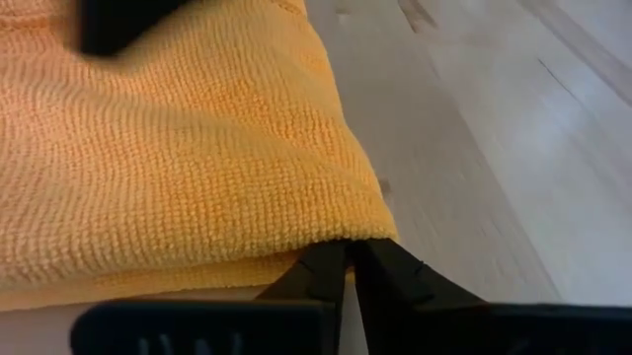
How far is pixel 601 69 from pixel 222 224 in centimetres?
23.0

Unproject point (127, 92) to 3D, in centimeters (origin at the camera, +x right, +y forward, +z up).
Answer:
(-6.7, 11.1, 3.1)

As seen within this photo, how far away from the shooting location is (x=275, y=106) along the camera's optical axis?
108 mm

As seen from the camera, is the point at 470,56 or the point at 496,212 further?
the point at 470,56

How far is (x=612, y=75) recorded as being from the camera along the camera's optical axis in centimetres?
18.2

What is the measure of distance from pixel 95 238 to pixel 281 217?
49 millimetres

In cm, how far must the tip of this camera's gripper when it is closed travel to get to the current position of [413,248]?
2.4

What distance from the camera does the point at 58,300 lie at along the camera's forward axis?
0.094 m

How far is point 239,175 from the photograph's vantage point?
92mm

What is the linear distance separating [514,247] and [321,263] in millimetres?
82

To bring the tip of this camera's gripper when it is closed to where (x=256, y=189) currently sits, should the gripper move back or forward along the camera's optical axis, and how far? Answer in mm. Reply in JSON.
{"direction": "back", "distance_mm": 19}

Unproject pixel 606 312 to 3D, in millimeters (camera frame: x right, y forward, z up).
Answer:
(32, 35, -15)

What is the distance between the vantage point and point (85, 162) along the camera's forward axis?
0.310ft

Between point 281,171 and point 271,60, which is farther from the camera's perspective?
point 271,60

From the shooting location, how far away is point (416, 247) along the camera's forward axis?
113mm

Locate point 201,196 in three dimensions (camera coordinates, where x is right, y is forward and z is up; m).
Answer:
(-0.033, 0.089, -0.004)

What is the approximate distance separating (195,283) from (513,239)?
111 mm

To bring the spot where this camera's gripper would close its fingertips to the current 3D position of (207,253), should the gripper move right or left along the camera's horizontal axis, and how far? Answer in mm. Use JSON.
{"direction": "left", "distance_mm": 40}

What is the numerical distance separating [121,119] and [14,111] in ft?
0.111

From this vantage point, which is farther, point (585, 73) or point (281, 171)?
point (585, 73)

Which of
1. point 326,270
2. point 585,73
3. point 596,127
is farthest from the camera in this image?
point 585,73

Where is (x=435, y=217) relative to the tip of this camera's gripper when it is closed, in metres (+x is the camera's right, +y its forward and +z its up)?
(0.034, 0.011, 0.005)

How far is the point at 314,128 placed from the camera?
0.105 metres

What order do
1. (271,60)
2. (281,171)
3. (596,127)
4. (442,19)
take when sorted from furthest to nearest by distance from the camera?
(442,19) > (596,127) > (271,60) > (281,171)

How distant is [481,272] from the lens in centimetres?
10.8

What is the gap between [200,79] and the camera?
113 mm

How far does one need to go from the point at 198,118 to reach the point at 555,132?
0.160 metres
